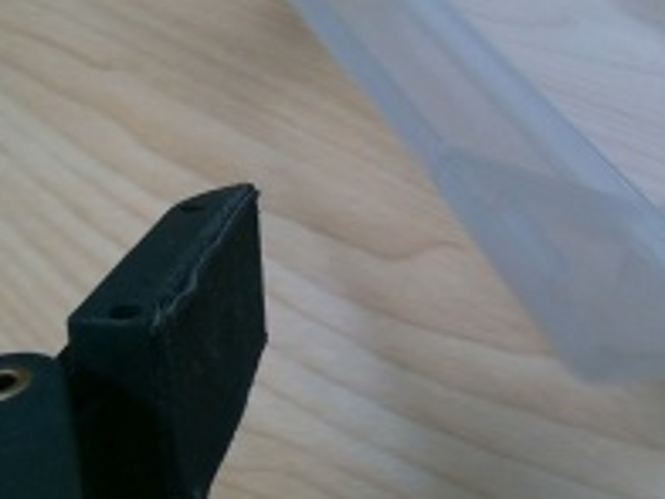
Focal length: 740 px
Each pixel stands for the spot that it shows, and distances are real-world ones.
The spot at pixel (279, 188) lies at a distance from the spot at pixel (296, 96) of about 1.5 inches.
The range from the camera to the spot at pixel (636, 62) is 8.5 inches.
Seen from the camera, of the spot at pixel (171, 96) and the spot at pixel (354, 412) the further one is the spot at pixel (171, 96).
